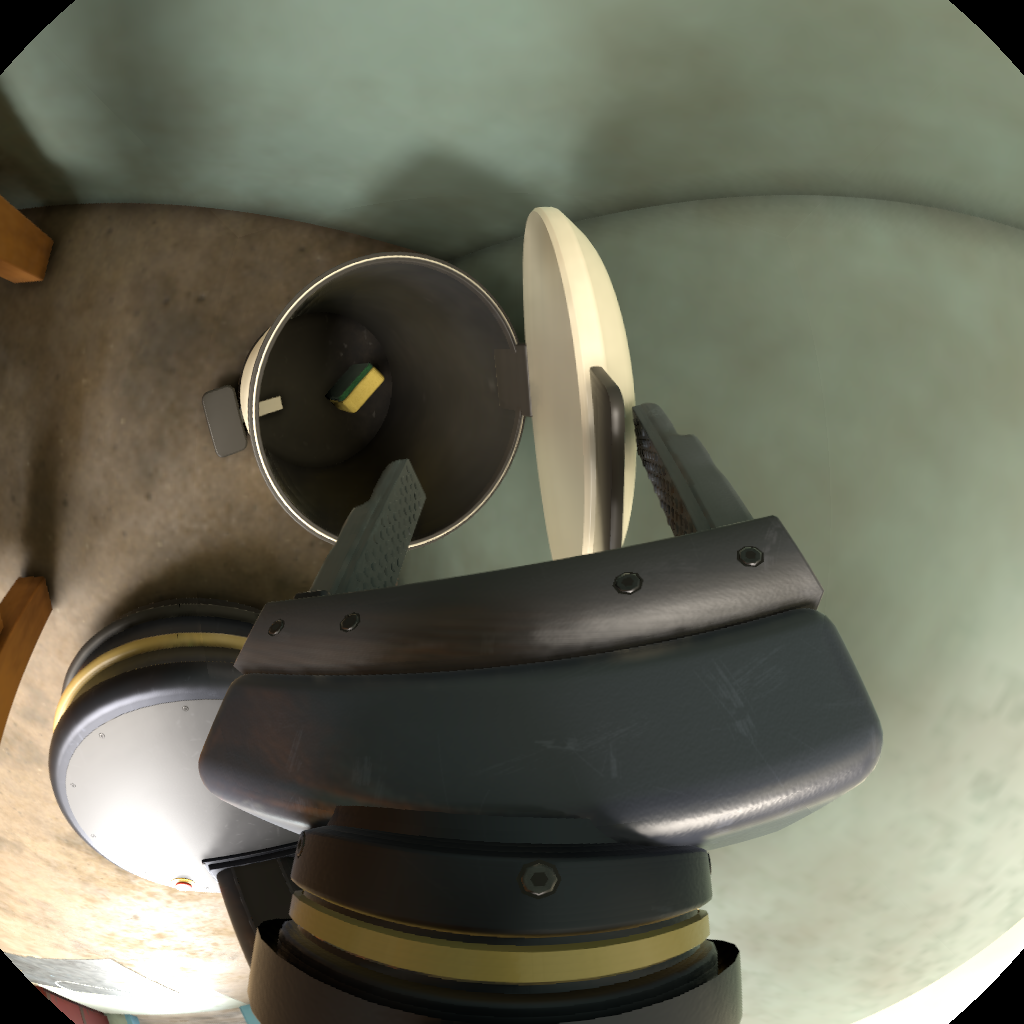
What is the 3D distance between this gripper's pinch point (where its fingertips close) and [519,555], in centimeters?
33.9

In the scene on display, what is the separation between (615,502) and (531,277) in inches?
7.11

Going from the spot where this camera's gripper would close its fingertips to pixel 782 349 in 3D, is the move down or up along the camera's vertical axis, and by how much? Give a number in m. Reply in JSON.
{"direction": "up", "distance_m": 0.103}

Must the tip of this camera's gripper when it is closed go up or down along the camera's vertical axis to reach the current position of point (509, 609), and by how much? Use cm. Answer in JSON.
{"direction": "down", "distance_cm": 3.8}

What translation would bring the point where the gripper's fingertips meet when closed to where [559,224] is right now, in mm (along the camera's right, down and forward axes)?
(17, -102, -10)

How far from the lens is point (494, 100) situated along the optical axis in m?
0.194

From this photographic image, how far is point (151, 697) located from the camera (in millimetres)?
282

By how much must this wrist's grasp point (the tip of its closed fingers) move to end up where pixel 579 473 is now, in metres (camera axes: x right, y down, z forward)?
(0.023, 0.008, 0.002)

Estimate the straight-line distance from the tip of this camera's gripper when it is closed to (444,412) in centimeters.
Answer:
35.4

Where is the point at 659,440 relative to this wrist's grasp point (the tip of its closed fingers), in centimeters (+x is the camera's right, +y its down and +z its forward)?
(4.1, 0.1, -3.8)

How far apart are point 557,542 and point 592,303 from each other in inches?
6.52

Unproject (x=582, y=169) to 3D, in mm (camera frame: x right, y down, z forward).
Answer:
(66, -319, 279)

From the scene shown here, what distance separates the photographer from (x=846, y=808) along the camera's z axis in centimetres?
18.5

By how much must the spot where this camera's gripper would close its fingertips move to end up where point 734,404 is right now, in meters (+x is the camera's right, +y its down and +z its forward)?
(0.175, -0.064, 0.130)

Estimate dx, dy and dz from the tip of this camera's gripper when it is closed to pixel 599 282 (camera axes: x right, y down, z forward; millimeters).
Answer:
(31, -68, -15)

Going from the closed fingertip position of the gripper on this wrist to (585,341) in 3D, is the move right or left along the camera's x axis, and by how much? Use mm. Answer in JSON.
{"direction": "right", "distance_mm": 22}

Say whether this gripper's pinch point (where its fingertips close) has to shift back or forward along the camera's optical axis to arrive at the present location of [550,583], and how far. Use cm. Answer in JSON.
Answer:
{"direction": "back", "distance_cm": 8.9}

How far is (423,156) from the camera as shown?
28.4cm

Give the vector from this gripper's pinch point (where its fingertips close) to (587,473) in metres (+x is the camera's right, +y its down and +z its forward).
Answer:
(0.024, 0.009, -0.009)

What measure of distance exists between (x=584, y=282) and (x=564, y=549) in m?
0.146
